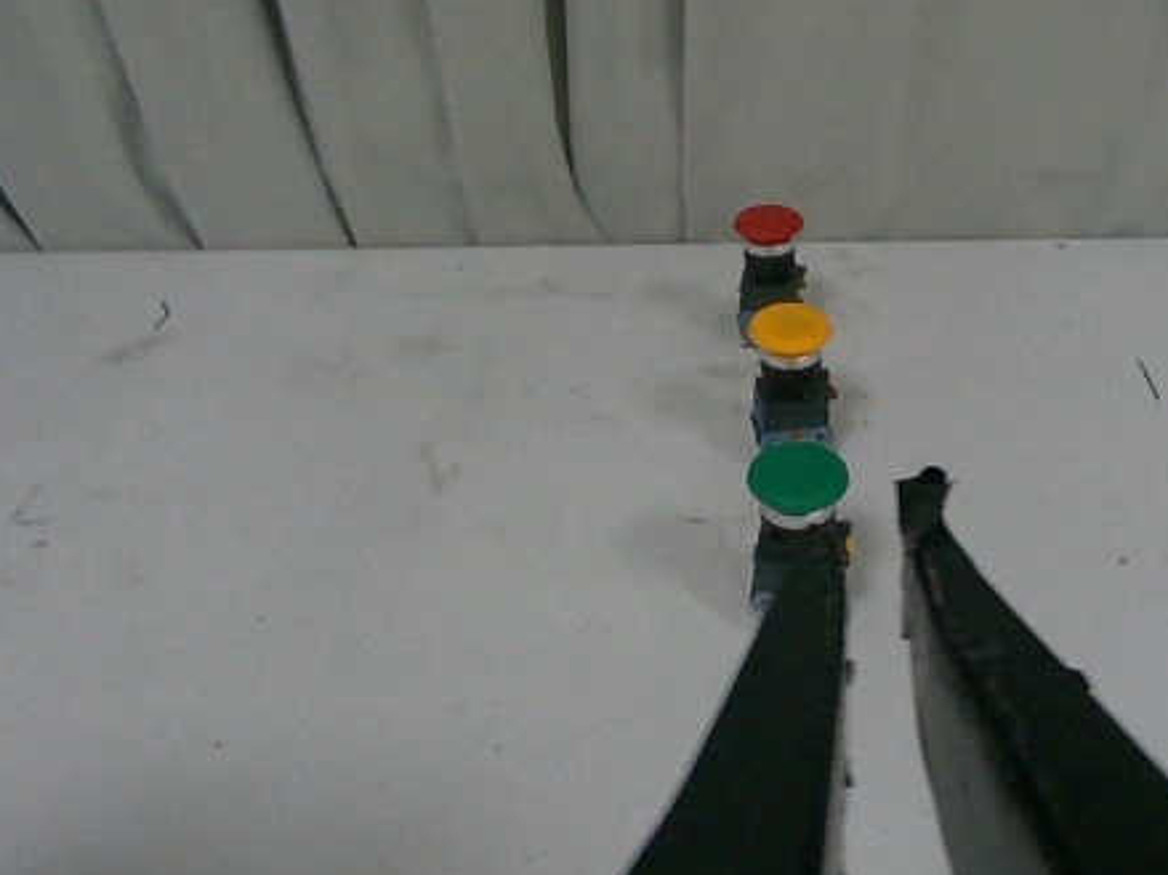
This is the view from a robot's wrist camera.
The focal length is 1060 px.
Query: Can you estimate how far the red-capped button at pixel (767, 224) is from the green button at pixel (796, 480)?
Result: 21.6 centimetres
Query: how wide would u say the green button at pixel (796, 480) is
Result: 3.7 centimetres
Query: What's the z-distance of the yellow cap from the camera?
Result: 48.5 centimetres
